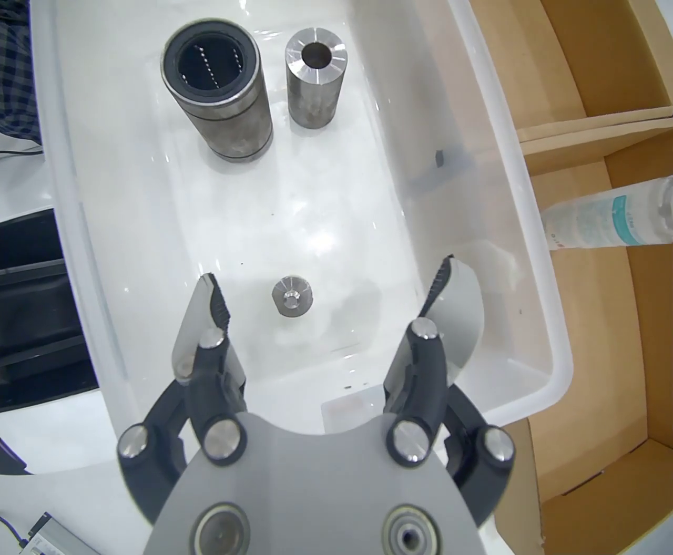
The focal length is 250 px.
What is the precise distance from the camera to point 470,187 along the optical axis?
0.13 m

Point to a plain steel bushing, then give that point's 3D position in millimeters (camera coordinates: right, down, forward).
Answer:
(315,76), at (-8, -112, 143)

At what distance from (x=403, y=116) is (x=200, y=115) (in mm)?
128

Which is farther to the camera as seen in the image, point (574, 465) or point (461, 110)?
point (574, 465)

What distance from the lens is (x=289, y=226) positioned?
19.2cm

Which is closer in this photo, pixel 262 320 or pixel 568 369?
pixel 568 369

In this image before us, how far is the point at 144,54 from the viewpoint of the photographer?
0.17m

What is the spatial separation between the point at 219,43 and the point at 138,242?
0.455ft

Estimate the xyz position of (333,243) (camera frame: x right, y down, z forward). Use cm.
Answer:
(0.3, -1.9, 19.5)

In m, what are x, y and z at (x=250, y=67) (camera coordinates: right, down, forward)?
(-0.040, -0.100, 0.121)

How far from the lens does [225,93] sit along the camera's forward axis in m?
0.12

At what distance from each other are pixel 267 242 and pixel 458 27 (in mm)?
164

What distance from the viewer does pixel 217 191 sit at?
0.19 m

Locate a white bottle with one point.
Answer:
[610, 218]

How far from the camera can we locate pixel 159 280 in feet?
0.59

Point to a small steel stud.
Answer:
[293, 296]

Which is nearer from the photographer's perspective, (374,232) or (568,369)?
(568,369)

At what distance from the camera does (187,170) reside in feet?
0.60

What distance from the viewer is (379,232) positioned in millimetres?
198

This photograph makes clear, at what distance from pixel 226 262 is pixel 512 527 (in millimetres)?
303
